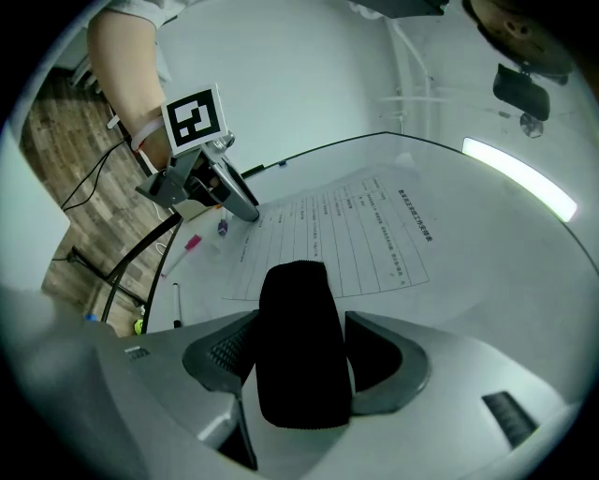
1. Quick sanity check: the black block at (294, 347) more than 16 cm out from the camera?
No
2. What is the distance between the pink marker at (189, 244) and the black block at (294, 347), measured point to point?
About 28.1 cm, straight-line.
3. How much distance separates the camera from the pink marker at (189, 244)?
The depth is 24.3 cm.
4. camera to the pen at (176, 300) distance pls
Roughly 16.0 cm from the viewpoint.
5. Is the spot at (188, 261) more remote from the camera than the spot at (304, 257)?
Yes
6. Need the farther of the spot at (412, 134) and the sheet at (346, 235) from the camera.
I think the spot at (412, 134).
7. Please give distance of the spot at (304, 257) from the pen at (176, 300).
20.0 cm or so.
